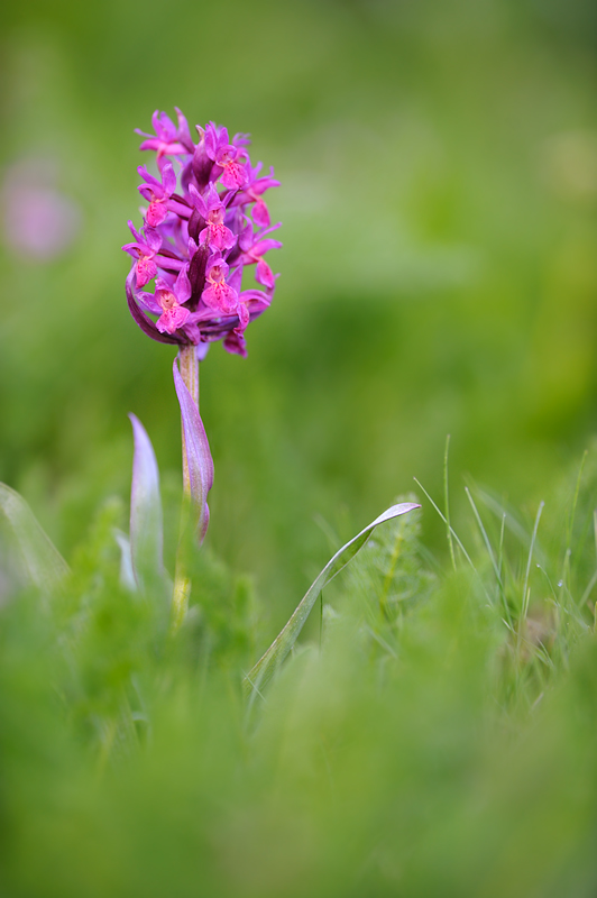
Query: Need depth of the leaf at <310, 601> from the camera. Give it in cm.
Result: 26
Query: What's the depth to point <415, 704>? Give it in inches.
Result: 8
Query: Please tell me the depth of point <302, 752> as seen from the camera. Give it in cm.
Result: 21
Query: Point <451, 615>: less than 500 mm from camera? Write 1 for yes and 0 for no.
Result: 1
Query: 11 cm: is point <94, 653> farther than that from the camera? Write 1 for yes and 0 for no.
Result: 1
